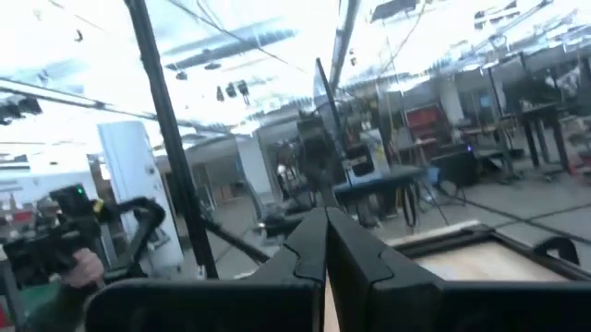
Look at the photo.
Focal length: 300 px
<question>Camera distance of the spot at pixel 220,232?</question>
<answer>around 0.796 m</answer>
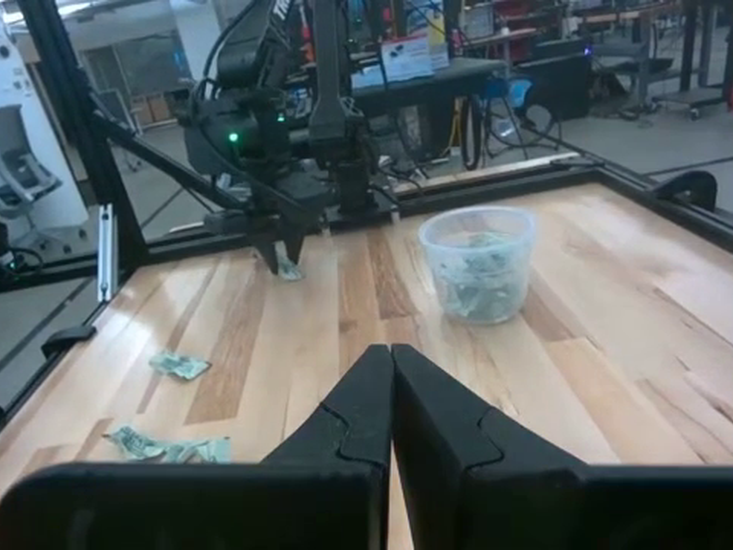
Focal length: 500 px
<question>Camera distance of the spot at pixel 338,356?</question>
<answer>around 0.465 m</answer>
